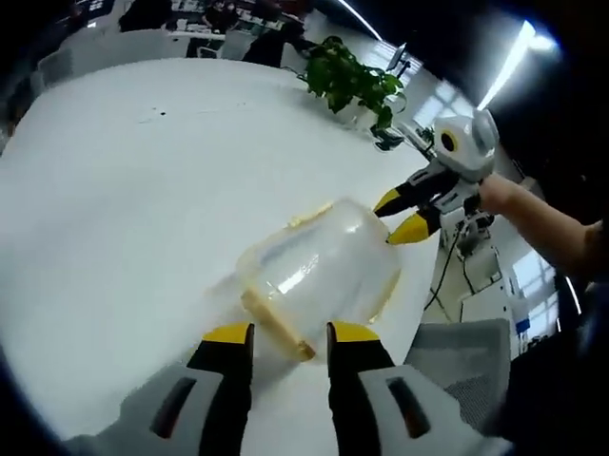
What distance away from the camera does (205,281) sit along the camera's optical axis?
6.90 inches

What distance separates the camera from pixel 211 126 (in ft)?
1.022

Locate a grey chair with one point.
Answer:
(467,351)

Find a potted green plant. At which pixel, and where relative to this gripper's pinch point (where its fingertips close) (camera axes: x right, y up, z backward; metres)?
(353, 82), offset (0.167, 0.498, -0.351)

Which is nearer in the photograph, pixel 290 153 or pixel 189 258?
pixel 189 258

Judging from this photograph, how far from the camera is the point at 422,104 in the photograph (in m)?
3.669

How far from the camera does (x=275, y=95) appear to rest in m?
0.549

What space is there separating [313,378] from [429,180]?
0.272m

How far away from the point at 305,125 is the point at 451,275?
10.322 ft

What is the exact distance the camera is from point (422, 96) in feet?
11.684

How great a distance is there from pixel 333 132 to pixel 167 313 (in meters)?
0.595

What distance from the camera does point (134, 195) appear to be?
17.8 cm

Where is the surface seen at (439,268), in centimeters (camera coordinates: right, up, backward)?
(188.9, -52.7, -221.1)

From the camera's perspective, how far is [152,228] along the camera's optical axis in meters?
0.173

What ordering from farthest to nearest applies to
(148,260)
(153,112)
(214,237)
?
1. (153,112)
2. (214,237)
3. (148,260)

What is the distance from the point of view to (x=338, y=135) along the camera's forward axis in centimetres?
55.7

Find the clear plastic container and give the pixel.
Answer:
[320, 271]

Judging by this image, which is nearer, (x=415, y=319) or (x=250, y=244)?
(x=250, y=244)

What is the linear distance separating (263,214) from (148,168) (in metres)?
0.174

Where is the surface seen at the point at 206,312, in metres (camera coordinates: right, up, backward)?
(-0.085, -0.076, -0.160)

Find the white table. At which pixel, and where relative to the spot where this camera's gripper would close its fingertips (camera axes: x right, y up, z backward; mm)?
(143, 208), offset (-174, 74, -53)
